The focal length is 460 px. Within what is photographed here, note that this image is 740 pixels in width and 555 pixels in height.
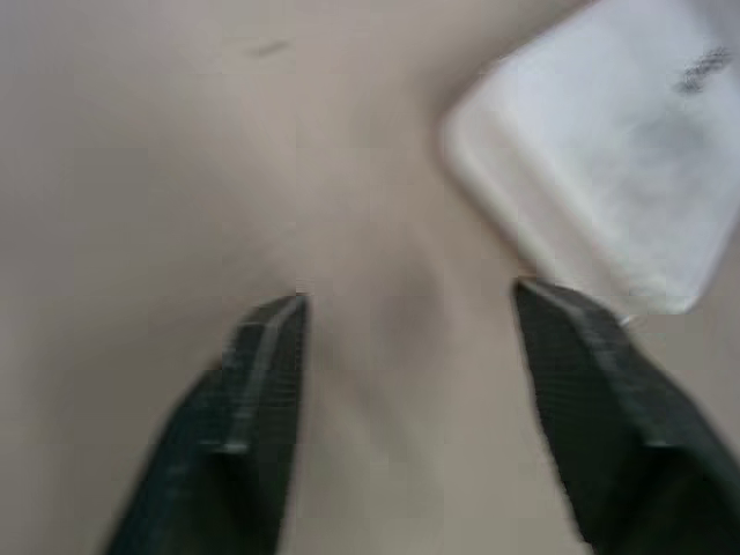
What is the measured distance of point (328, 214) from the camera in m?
0.127

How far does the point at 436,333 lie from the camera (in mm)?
129

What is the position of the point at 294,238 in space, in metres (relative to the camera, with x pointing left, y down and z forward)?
(0.020, -0.011, 0.120)

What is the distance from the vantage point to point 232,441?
0.059m

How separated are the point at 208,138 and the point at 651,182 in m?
0.128

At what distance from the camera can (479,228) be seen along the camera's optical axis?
5.90 inches

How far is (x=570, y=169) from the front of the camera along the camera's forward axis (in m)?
0.123

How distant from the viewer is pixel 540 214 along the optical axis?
5.27 inches

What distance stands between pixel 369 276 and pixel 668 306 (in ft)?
0.283

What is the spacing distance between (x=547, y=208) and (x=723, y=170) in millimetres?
74

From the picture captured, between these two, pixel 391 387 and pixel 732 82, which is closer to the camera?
pixel 391 387

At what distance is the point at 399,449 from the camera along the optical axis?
0.109m

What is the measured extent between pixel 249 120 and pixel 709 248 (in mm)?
142

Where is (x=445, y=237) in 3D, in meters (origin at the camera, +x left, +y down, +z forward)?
(-0.024, -0.013, 0.143)

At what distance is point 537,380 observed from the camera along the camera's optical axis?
0.090 meters

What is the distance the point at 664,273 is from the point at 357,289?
0.284 feet

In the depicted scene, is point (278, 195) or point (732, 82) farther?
point (732, 82)

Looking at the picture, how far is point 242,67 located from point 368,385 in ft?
0.315

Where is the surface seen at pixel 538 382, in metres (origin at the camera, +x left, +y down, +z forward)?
(-0.033, 0.020, 0.089)

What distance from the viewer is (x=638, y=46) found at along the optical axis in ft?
0.504
